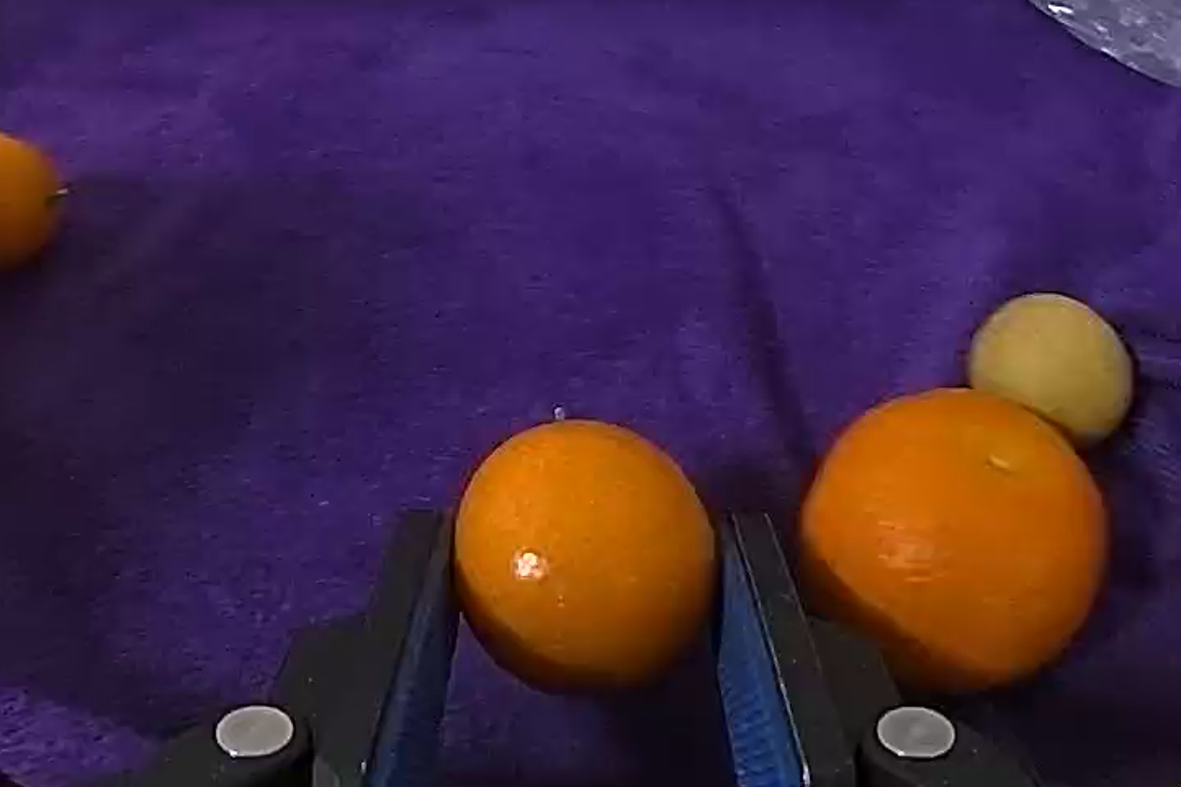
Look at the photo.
So how far away from us is the pale yellow fruit in this picture (m)? Answer in a sentence.
Answer: The distance between the lens and the pale yellow fruit is 0.13m.
What's the actual width across the orange (m)? Answer in a sentence.
Answer: From the image, the width of the orange is estimated at 0.03m.
Checking: how far is the orange from my camera right now (m)? Answer in a sentence.
Answer: The distance from the camera to the orange is 0.10m.
